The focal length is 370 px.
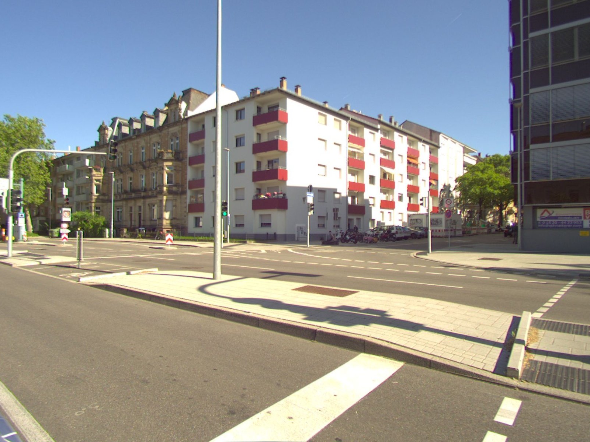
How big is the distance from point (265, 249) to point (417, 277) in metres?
16.8

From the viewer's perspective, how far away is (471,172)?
6542 cm

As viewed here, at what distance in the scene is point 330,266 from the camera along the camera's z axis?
15580mm

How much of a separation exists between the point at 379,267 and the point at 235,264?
6083 millimetres

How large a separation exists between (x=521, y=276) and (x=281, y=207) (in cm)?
2402

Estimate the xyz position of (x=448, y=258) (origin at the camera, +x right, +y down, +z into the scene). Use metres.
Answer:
(8.02, 1.89, 19.85)

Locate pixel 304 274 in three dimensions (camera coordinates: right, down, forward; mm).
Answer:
(281, 1697, 12104)

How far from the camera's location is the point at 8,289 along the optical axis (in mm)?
8817

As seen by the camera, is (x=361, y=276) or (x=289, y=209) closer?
(x=361, y=276)

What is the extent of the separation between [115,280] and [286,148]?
2776cm

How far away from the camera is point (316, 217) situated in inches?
1545

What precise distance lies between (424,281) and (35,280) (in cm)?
1151

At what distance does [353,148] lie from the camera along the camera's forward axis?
45.5m

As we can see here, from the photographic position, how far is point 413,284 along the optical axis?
382 inches

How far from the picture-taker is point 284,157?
36058 millimetres

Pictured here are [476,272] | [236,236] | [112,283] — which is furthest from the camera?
[236,236]

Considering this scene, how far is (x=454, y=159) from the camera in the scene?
71.2 metres

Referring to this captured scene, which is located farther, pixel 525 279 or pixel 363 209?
pixel 363 209

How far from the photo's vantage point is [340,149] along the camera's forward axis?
43.0 metres

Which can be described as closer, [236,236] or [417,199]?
[236,236]

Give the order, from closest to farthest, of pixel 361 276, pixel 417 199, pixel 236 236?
pixel 361 276 → pixel 236 236 → pixel 417 199

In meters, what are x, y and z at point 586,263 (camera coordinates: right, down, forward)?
(12.41, 1.78, 16.56)

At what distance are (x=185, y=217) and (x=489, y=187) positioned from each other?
4748cm
